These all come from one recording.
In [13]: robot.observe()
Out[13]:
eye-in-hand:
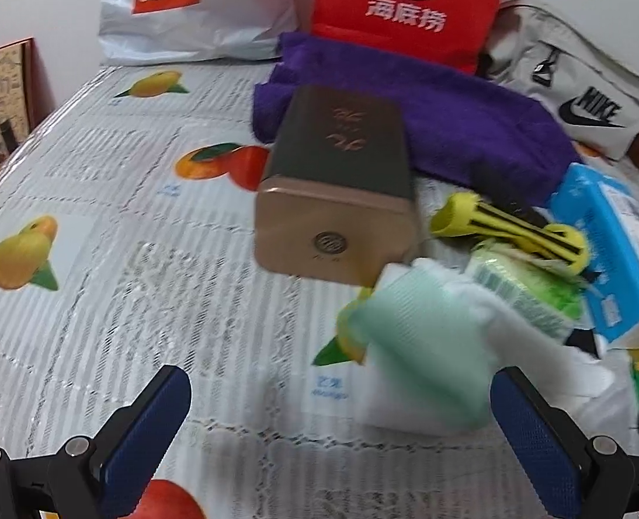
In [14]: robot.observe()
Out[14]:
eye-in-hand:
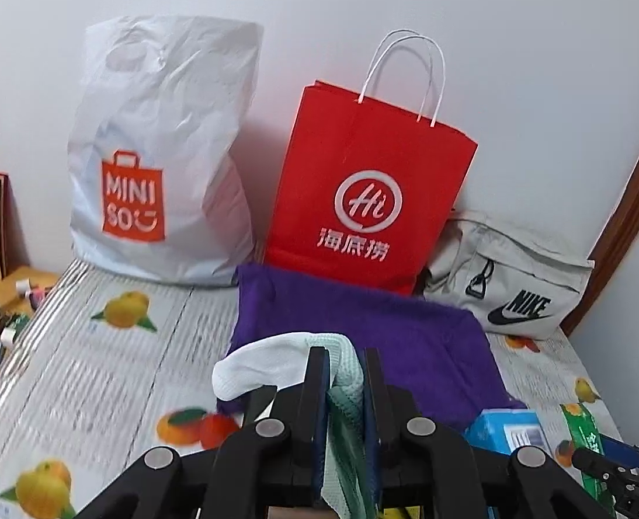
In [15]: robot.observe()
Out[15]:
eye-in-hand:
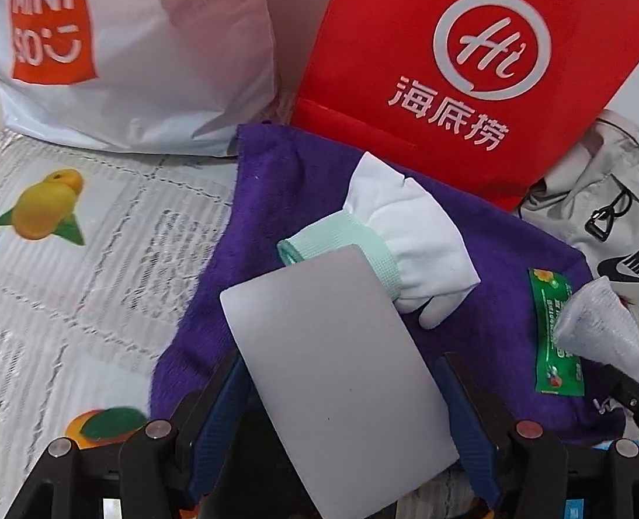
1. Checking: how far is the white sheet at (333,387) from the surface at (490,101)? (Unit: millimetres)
234 mm
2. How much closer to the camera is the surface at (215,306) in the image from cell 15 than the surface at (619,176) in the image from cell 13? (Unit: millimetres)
249 mm
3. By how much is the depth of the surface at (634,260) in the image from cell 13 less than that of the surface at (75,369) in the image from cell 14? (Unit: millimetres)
114 mm
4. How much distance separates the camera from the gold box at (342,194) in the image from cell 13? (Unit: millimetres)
164 mm
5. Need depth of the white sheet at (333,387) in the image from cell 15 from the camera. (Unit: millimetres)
97 mm
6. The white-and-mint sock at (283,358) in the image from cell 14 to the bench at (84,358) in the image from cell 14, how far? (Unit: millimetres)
305 mm
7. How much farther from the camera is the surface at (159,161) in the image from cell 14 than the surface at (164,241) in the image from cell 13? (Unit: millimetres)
114 mm
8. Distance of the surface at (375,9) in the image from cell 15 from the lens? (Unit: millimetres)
191 mm
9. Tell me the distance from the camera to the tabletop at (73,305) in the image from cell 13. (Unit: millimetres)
169 mm
